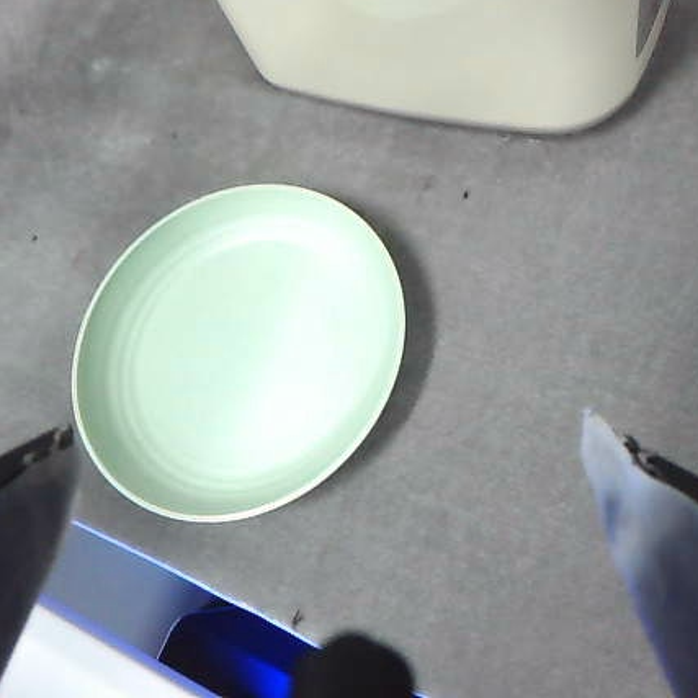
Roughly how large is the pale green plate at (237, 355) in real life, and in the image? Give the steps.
Actual size ≈ 19.8 cm
Opposite edges: (109, 480), (366, 224)
Apparent size = sqrt((366 - 109)^2 + (480 - 224)^2) = 363 px
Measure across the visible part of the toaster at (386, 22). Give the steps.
Actual size ≈ 23.8 cm
Opposite edges: (231, 22), (662, 22)
Apparent size = 662 - 231 = 431 px
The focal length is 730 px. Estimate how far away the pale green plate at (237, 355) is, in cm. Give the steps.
Depth = focal length * actual size / apparent size = 730 * 19.8 / 363 = 39.8 cm
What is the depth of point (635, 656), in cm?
31.9
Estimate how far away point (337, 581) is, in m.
0.37
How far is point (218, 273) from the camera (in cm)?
45.0
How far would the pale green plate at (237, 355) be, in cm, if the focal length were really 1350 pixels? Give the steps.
Depth = focal length * actual size / apparent size = 1350 * 19.8 / 363 = 73.6 cm
